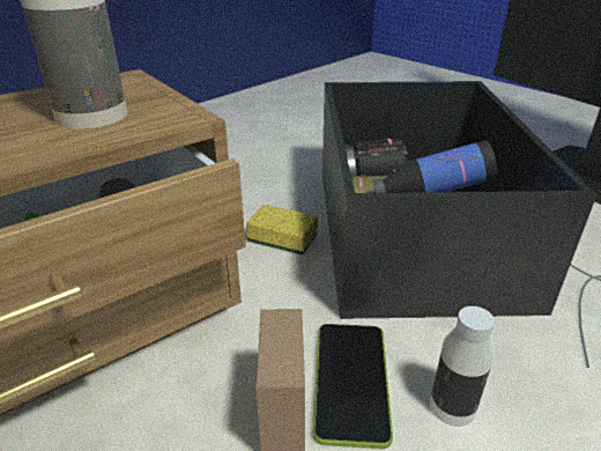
* **the phone at [351, 387] depth (from camera):** 51.5 cm
* **depth at the spot at pixel [170, 90]:** 58.0 cm
* **the sponge at [282, 229] depth from viewpoint:** 71.5 cm
* **the spot at pixel [570, 71] distance from viewpoint:** 89.2 cm
* **point-to-point distance the phone at [351, 387]–the sponge at [282, 229]:** 26.9 cm
* **which farther the spot at pixel [245, 271] vs the spot at pixel [343, 415]:** the spot at pixel [245, 271]
* **point-to-point distance the spot at pixel [245, 271]–the spot at pixel [570, 71]:** 67.5 cm
* **the spot at pixel [512, 279] camera depth:** 58.3 cm
